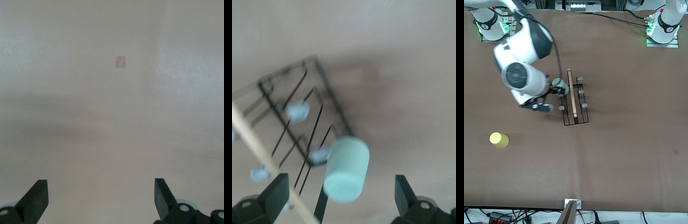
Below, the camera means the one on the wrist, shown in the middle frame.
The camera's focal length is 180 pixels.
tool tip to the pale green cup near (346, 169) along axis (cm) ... 9.5
